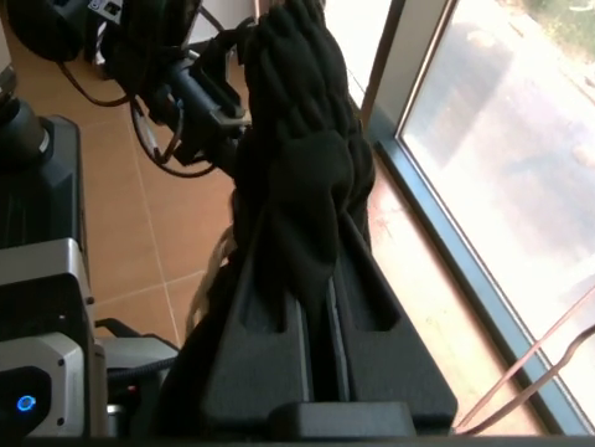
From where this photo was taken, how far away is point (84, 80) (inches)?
69.1 in

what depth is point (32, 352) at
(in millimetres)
425 mm

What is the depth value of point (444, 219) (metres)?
1.455 m

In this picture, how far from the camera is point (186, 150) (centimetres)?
35.7 cm

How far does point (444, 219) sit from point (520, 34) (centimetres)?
62.3 cm

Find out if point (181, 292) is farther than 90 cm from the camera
yes

